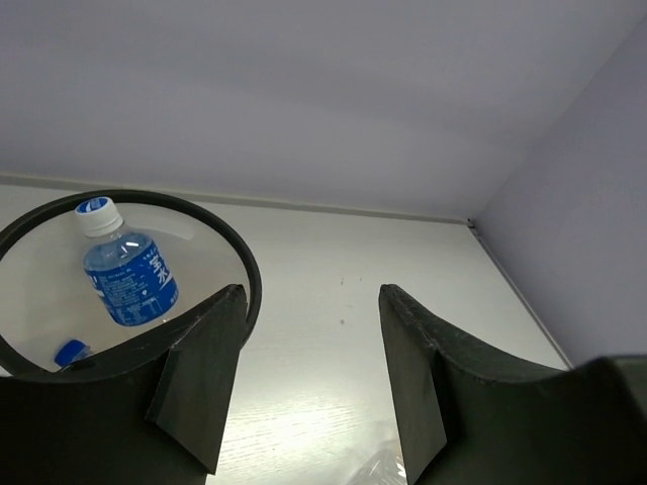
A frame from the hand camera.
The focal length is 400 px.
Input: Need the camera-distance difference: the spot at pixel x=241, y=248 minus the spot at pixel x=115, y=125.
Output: -27.1 cm.
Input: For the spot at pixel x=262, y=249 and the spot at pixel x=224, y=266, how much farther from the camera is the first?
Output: 34.6 cm.
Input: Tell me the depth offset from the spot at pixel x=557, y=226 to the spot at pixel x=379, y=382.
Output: -28.8 cm.
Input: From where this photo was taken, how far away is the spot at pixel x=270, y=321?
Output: 60.9 cm.
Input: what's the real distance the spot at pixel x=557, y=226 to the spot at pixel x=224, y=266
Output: 81.9 cm.
